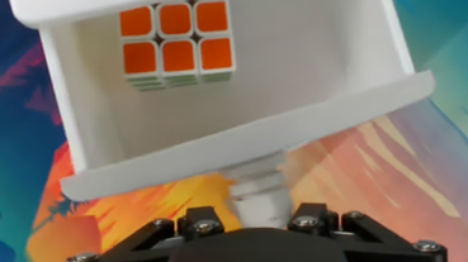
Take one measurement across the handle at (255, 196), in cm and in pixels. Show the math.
Physical size ~ 2.6 cm
Opposite edges: (233, 204), (287, 187)
Size in the image = sqrt((287 - 233)**2 + (204 - 187)**2) = 57 px
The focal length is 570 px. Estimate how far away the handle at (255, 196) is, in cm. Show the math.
Depth = focal length * physical size / size in the image = 570 * 2.6 / 57 = 26.0 cm
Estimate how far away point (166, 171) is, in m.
0.243
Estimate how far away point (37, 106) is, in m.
0.423
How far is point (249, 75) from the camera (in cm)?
33.8
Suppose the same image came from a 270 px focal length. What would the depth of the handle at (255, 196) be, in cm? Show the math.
Depth = focal length * physical size / size in the image = 270 * 2.6 / 57 = 12.3 cm
